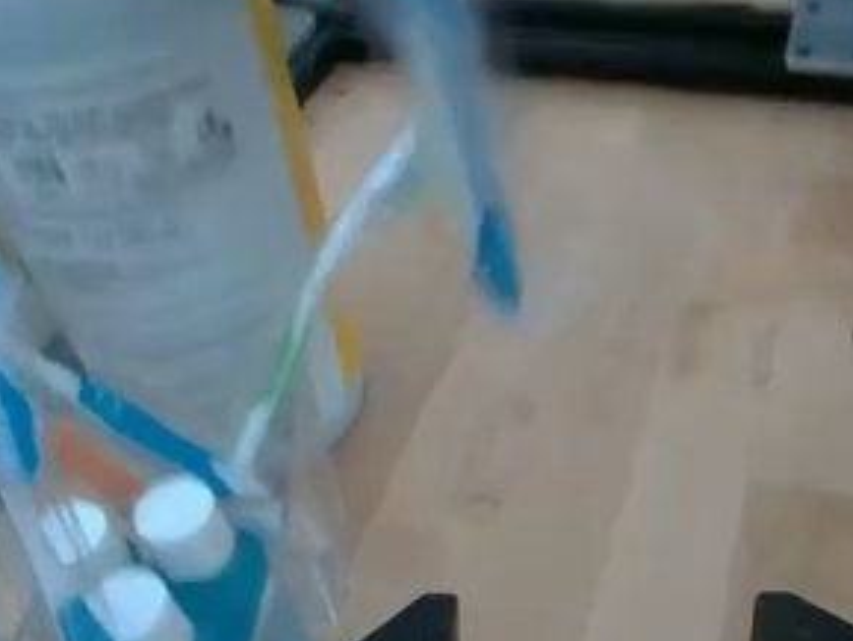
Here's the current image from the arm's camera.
I'd like to know the width of the white cap located at [181, 521].

2.3 centimetres.

distance camera the white cap located at [181, 521]

26.0 centimetres.

